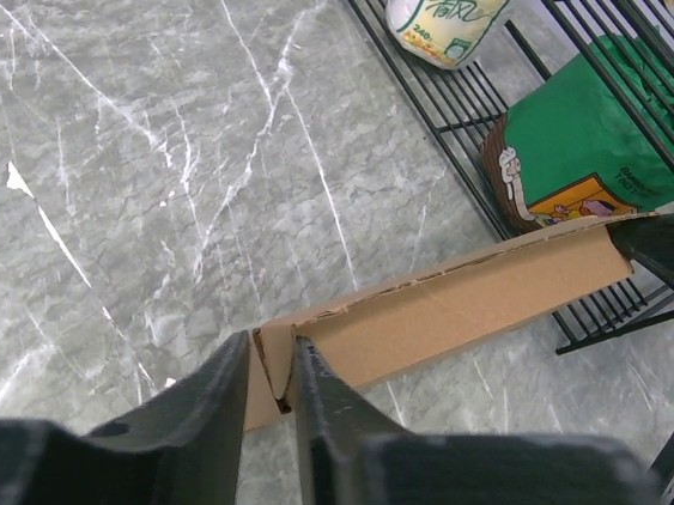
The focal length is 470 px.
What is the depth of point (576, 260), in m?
0.22
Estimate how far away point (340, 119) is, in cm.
39.4
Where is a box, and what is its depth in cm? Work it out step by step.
Pixel: (395, 326)
Opposite edges: (428, 269), (459, 349)
Size in pixels = sqrt((459 - 428)**2 + (349 - 269)**2) = 86 px
True size ~ 3.5 cm
Distance = focal length * true size / size in pixels = 470 * 3.5 / 86 = 19.1 cm
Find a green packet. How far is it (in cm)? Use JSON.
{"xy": [566, 156], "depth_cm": 32.5}
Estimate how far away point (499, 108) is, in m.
0.46
